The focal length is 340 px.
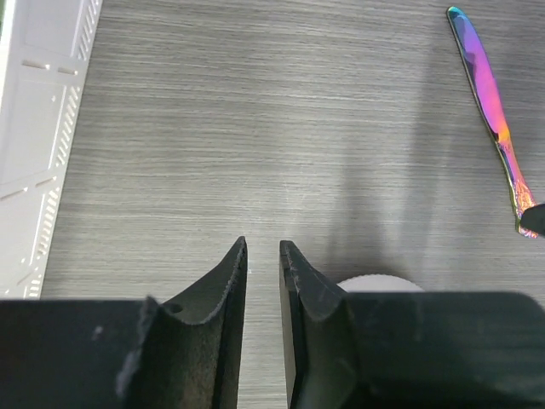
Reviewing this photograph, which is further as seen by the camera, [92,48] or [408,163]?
[408,163]

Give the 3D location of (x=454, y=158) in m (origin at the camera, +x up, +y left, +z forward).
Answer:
(0.042, -0.161, 0.296)

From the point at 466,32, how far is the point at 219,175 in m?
0.229

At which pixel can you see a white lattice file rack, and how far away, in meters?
[34,128], 0.206 meters

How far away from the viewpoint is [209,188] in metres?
0.282

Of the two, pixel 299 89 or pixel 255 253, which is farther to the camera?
pixel 255 253

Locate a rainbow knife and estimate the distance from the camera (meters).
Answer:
(490, 95), 0.280 meters

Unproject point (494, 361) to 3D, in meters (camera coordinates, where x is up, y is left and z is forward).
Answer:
(-0.014, -0.020, 0.030)

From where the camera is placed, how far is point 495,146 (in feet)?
0.971

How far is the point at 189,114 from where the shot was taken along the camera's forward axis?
0.865 feet

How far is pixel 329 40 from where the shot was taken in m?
0.259

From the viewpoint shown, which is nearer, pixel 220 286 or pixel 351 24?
pixel 220 286

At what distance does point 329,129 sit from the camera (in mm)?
278

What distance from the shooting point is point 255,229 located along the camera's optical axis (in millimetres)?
296

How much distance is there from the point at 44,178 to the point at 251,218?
0.520 feet

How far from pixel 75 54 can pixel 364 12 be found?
0.694ft

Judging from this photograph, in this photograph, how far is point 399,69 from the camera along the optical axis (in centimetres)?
27.0

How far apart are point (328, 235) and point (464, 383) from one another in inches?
10.92

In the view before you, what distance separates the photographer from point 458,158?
0.296 meters
